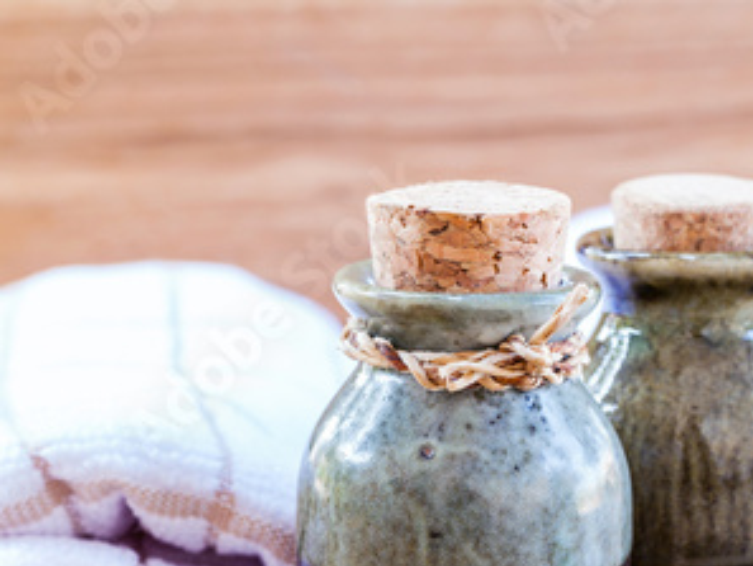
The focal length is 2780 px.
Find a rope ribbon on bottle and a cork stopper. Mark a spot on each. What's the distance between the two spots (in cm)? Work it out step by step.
Rope ribbon on bottle: pixel (485, 361), depth ≈ 47.0 cm
Cork stopper: pixel (467, 237), depth ≈ 46.6 cm
Gap in the image plane ≈ 2.1 cm
Depth gap = 47.0 - 46.6 = 0.4 cm
Straight-line distance = √(gap in the image plane² + depth gap²) = √(2.1² + 0.4²) = 2.1 cm
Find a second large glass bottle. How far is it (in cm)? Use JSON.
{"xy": [467, 549], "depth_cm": 47.5}
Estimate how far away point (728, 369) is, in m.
0.517
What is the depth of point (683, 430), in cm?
51.8
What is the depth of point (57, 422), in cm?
53.1
